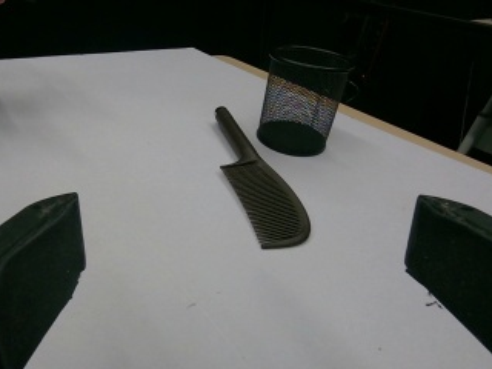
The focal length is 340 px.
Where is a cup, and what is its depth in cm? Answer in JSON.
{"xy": [308, 69], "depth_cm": 31.7}
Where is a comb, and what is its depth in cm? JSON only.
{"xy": [277, 212], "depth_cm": 27.4}
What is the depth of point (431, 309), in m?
0.22
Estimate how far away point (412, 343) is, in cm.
19.5
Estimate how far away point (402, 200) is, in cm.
31.9
